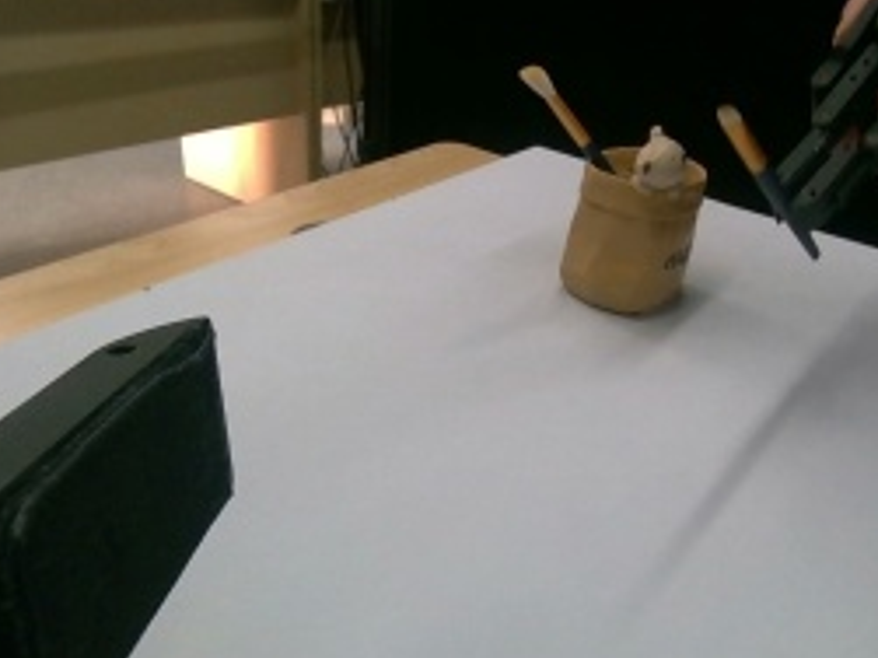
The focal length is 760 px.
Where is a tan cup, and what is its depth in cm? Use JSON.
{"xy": [627, 246], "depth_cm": 42.6}
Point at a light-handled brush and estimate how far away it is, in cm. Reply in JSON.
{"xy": [596, 155], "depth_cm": 43.9}
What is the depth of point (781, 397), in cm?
39.0
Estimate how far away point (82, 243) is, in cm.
193.6
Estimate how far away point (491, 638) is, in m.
0.248
